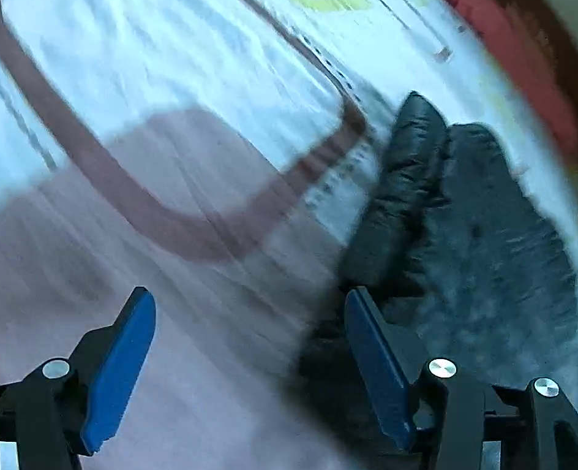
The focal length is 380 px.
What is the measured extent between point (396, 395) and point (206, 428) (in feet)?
0.273

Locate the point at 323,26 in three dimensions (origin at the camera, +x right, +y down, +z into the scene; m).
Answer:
(0.036, -0.193, 0.312)

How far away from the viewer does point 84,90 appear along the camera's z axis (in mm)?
144

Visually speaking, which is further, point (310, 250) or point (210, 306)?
point (310, 250)

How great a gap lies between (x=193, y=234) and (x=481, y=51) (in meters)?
1.167

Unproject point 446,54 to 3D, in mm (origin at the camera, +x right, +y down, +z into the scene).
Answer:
(301, -324, 596)

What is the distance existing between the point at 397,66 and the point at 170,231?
0.350m

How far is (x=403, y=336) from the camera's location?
93 millimetres

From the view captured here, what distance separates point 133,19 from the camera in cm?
17.7

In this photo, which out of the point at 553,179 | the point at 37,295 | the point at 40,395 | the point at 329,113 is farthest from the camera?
the point at 553,179

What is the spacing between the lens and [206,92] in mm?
193

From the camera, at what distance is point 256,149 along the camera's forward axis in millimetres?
200

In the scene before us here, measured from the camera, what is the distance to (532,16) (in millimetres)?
1108

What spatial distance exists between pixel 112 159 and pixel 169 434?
0.112 meters

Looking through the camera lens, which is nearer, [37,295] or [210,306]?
[37,295]

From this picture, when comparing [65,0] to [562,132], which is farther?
[562,132]

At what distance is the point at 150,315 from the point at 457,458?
0.300 ft

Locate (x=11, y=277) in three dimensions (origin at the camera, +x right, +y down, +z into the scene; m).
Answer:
(-0.092, 0.017, 0.101)

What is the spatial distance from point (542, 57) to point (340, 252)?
150.6cm

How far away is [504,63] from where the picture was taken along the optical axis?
1.090 metres

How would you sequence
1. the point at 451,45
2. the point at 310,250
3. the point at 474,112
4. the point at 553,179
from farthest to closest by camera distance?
the point at 553,179 → the point at 451,45 → the point at 474,112 → the point at 310,250

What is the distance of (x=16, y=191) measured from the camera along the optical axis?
4.40 inches

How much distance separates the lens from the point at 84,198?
130mm
